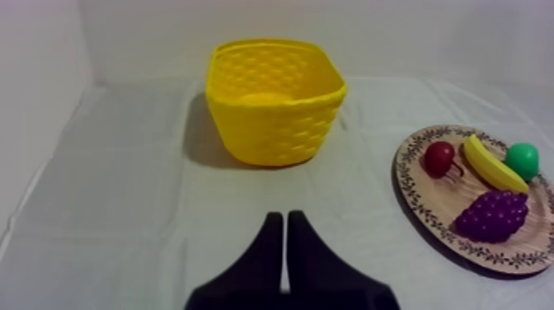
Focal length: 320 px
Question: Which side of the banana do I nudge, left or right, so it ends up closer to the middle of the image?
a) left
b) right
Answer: b) right

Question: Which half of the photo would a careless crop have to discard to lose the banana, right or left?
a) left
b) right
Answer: b) right

